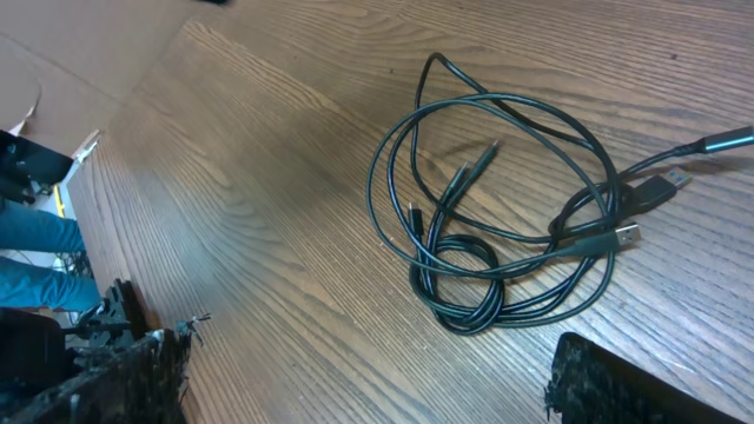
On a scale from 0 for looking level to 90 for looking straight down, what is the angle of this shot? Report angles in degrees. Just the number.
54
